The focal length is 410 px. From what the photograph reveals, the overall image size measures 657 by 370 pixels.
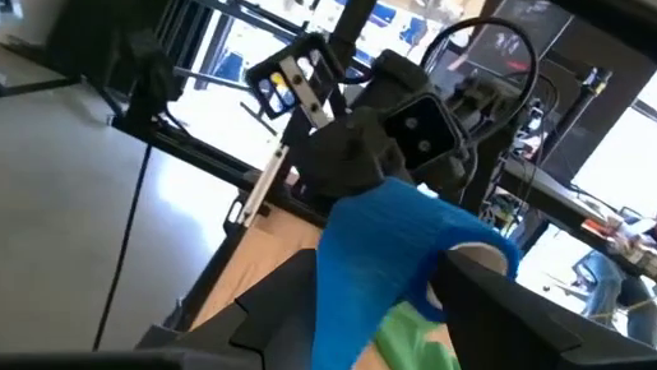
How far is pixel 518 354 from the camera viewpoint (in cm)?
6.5

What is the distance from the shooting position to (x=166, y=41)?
2717mm

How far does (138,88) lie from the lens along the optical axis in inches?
26.74

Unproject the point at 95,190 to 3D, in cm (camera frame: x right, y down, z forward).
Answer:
(-97.9, 2.6, 175.4)

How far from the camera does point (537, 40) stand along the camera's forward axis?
3.583ft

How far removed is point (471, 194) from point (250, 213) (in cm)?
35.0

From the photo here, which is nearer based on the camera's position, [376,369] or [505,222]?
[376,369]

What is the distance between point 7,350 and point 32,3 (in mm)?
2200

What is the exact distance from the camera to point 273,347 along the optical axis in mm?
64

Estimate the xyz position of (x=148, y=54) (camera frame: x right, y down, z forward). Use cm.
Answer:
(-28.1, -20.4, 65.7)

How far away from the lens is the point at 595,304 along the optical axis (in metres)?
3.099

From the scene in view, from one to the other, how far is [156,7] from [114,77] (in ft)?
1.630

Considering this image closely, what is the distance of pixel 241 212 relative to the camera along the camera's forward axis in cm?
63.5

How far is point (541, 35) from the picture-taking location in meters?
1.084

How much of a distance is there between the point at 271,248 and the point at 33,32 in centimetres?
277.4

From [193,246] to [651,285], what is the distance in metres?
3.244

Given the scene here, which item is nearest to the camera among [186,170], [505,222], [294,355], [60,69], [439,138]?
[294,355]

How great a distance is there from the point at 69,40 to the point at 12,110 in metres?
0.765

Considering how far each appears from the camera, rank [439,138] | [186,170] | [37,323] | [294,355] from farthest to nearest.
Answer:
[186,170] > [37,323] > [439,138] > [294,355]

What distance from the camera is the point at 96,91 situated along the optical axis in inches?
101.75

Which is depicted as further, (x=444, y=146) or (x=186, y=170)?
(x=186, y=170)

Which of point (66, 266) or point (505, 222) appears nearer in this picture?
point (66, 266)

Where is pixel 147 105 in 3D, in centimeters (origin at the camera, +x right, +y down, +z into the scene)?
(-29.8, -13.1, 69.1)
